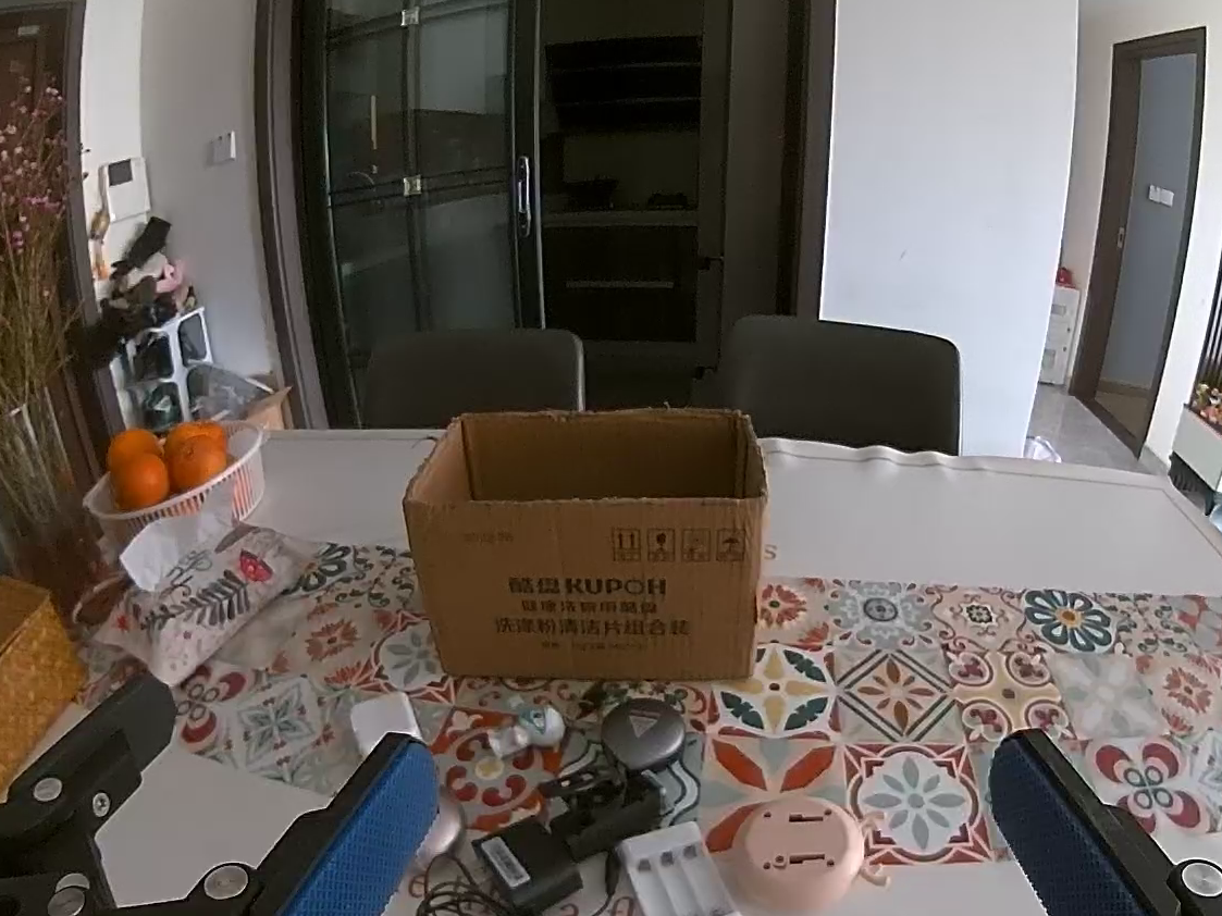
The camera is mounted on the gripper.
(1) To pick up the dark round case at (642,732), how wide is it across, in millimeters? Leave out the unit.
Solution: 55
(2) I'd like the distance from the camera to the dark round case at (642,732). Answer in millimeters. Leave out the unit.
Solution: 409
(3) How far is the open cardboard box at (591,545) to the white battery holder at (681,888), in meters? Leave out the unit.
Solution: 0.214
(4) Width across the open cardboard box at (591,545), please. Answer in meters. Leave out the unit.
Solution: 0.229
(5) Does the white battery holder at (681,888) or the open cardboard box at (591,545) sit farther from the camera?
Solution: open cardboard box
